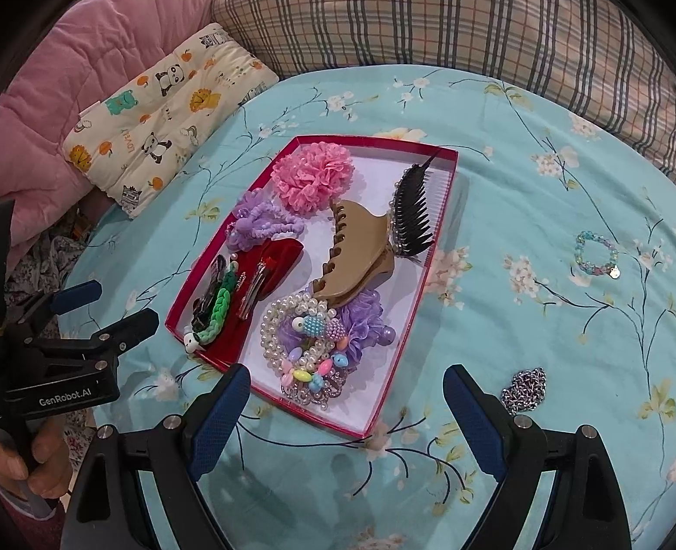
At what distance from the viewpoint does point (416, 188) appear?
0.233 m

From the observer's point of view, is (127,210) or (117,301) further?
(127,210)

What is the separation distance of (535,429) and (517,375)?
5.14 inches

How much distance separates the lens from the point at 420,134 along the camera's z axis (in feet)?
0.967

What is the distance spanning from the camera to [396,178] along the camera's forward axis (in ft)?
0.894

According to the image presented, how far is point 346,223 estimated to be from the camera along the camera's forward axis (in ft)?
0.711

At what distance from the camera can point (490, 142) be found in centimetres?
26.3

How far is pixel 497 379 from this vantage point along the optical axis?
16.4cm

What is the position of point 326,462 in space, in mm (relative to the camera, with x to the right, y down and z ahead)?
(-8, 124, 147)

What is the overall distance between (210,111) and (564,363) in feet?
2.158

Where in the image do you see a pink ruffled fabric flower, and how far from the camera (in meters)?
(313,175), 0.266 meters

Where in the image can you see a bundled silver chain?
[524,390]

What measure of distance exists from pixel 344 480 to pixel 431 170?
298 millimetres

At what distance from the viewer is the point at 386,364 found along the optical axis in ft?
0.600

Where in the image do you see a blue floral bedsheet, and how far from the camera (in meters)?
[431, 272], 0.212 meters

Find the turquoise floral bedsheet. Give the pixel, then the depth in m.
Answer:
[534,177], 0.236 m

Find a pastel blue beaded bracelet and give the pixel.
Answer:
[595,252]

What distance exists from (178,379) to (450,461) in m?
0.221

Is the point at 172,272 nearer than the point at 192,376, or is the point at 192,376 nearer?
the point at 192,376

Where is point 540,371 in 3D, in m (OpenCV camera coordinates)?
(0.160, 0.073, 0.157)

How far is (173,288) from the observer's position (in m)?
0.265

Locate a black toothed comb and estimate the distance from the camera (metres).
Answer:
(411, 211), 0.222 metres

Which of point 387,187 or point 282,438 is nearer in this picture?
point 282,438
